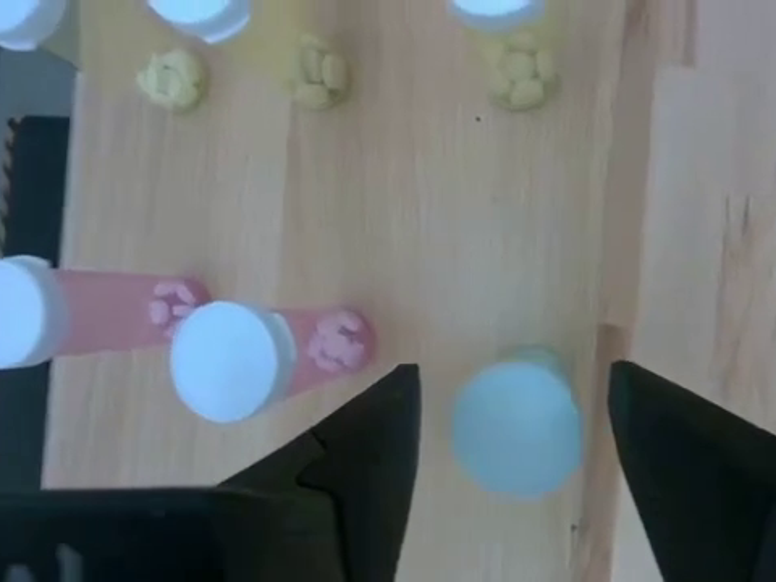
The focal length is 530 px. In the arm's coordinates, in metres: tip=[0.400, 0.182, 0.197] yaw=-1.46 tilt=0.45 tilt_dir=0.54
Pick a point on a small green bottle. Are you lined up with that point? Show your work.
Small green bottle: at (516, 425)
Going straight down, the gripper lands at: (514, 387)
Offset right in the image ~ 0.002 m
Offset up in the image ~ -0.005 m
Image right, in the arm's axes = (cos(yaw), sin(yaw)) = (cos(-1.46), sin(-1.46)) = (0.111, -0.994)
Image up, in the arm's axes = (-sin(yaw), cos(yaw)) = (0.994, 0.111)
Move = offset right * image right + offset up * image up = 0.002 * (0.111, -0.994) + (-0.005) * (0.994, 0.111) = (-0.005, -0.003) m
Target = tip + move = (0.400, 0.182) + (-0.005, -0.003) = (0.395, 0.179) m
Length of the move = sqrt((-0.005)**2 + (-0.003)**2) = 0.006 m
Lined up (within 0.02 m)? 0.006 < 0.02, so yes
